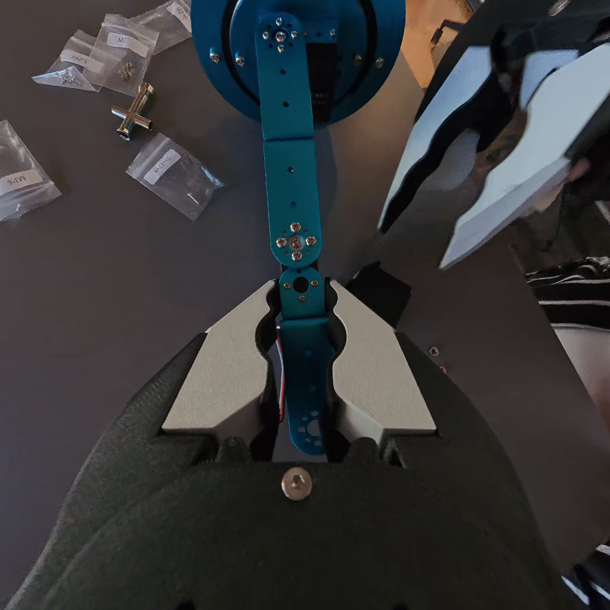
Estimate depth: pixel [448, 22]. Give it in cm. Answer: It's 159.7 centimeters away.
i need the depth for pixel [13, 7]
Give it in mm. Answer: Around 201 millimeters.
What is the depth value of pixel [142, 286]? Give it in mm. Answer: Its depth is about 176 millimeters.
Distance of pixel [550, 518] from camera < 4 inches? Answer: No.
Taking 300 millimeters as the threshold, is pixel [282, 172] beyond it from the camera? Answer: No.
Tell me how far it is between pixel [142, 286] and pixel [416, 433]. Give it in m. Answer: Somewhere around 0.184 meters.
